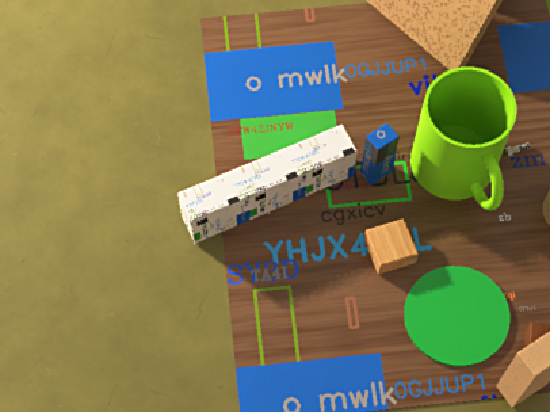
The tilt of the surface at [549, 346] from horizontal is 0°.
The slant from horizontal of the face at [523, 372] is 89°.
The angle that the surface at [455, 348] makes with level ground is 0°.
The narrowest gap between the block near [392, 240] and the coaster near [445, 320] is 0.015 meters.
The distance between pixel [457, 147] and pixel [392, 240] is 0.108 meters.
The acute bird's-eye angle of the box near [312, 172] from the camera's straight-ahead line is 64°.
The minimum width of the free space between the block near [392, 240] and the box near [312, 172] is 0.063 meters.
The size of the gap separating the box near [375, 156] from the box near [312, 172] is 0.008 meters.
